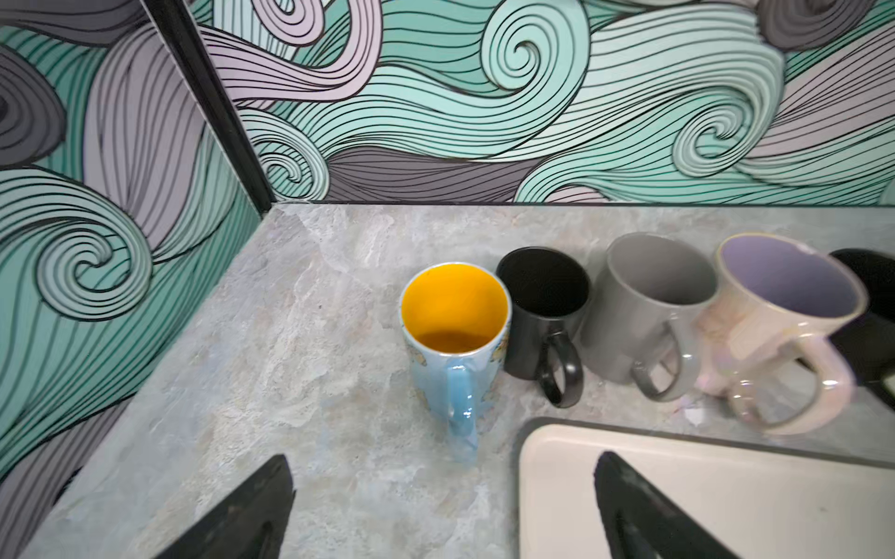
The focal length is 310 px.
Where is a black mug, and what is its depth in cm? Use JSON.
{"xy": [545, 280], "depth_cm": 31.2}
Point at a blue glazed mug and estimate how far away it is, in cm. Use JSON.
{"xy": [455, 311], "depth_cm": 29.4}
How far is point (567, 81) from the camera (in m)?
0.428
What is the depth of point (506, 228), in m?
0.481
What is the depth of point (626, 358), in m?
0.279
